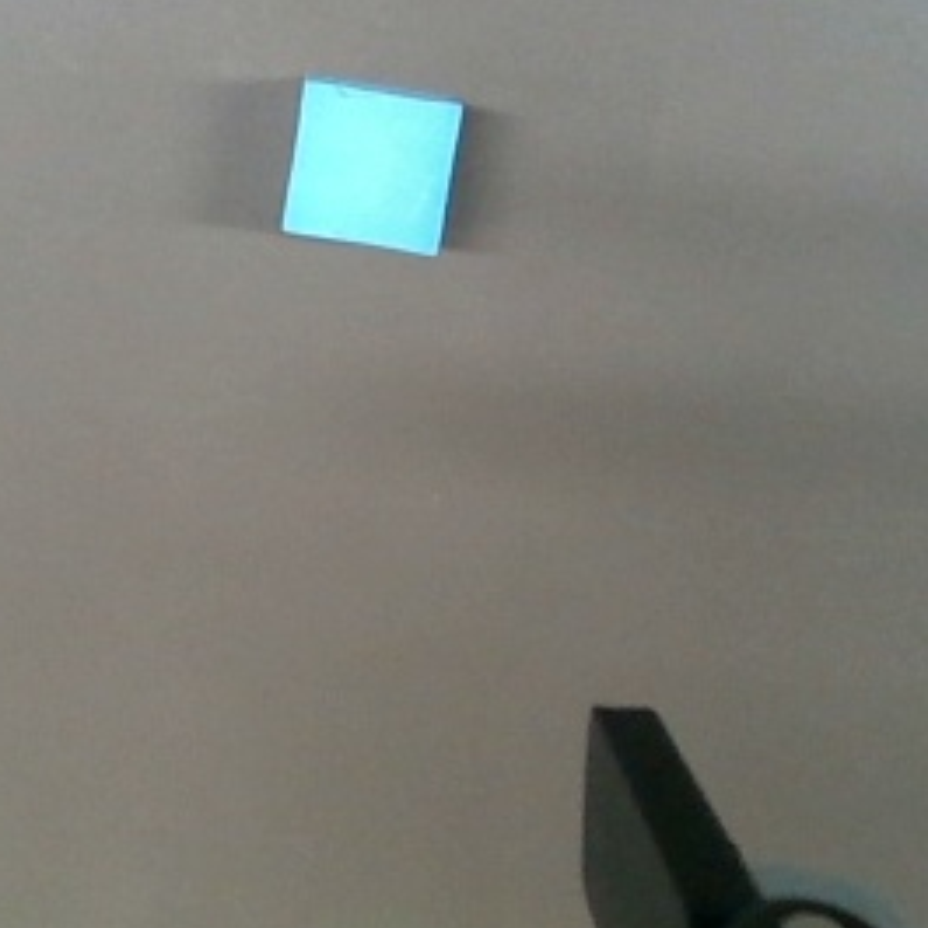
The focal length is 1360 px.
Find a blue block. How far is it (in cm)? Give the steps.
Pixel: (376, 152)
Endpoints: (296, 154), (448, 178)
Size in pixels = √((448 - 296)² + (178 - 154)²) = 154 px
Actual size ≈ 5.9 cm
Distance from the camera = focal length × actual size / size in pixels = 1360 × 5.9 / 154 = 52.1 cm
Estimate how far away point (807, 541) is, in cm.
60.3
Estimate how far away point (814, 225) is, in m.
0.58
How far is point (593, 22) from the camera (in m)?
0.57
